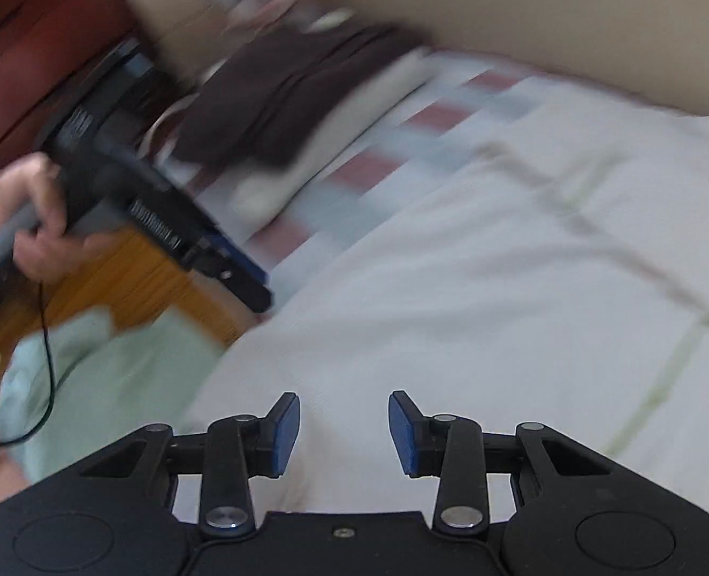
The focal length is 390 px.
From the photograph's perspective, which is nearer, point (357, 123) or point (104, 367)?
point (104, 367)

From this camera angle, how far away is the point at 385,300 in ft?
0.998

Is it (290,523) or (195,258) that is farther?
(195,258)

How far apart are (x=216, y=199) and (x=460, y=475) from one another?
48.9cm

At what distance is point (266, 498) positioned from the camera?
9.15 inches

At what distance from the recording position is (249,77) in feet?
1.553

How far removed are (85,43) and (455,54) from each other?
2.166 ft

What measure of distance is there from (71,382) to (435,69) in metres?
0.638

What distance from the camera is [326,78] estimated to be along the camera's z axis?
0.447 meters

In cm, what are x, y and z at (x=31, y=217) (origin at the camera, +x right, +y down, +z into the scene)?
(-23.9, -5.7, 22.0)

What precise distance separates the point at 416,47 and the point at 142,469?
0.630 m

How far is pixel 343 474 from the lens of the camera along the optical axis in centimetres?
23.2

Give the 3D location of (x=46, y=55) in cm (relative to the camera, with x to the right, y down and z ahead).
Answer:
(-54.3, -43.1, 45.5)

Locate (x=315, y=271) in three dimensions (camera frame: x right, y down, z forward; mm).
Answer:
(-35, -15, 354)

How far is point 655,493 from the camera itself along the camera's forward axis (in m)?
0.050

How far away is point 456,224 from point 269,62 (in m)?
0.360

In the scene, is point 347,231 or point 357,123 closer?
point 347,231

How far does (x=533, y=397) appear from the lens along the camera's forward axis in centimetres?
22.1

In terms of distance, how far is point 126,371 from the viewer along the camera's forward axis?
0.329 meters

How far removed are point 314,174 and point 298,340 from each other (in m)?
0.228

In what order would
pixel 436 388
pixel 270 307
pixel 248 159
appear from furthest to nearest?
pixel 248 159 → pixel 270 307 → pixel 436 388

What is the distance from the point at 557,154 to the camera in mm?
335

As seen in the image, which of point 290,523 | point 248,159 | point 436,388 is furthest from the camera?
point 248,159
